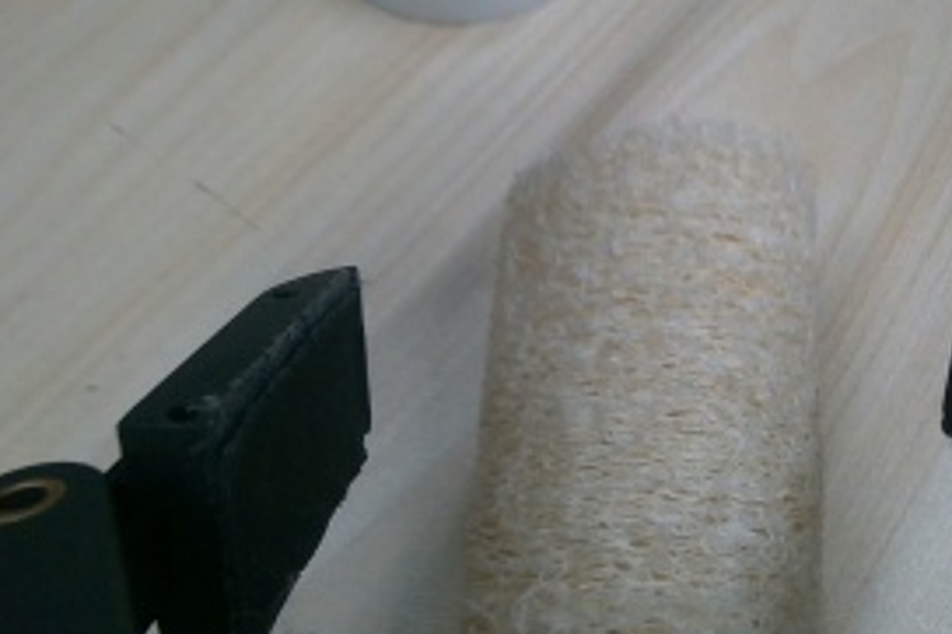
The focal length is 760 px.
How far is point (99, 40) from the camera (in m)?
0.173
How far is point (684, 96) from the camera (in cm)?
16.4
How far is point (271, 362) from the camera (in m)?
0.073
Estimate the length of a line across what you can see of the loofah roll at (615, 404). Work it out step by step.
True span ≈ 4.3 cm
Opposite edges: (484, 404), (813, 404)
Apparent span = 813 − 484 = 329 px
